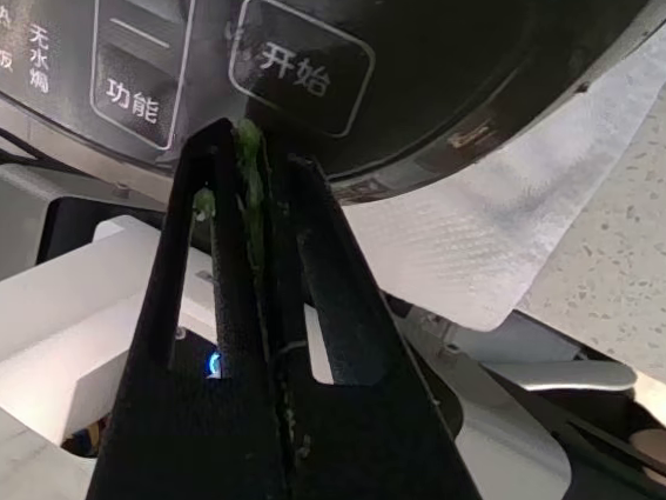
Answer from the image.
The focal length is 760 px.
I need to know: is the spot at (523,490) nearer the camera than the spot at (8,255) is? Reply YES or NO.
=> YES
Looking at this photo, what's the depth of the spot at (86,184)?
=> 442 mm from the camera.
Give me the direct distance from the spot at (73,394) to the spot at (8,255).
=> About 169 mm apart.
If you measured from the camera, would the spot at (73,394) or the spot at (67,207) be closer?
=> The spot at (73,394) is closer.
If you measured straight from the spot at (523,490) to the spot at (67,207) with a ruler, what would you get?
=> Estimated: 278 mm.
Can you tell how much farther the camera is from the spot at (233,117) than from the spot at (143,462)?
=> Around 58 mm deeper.
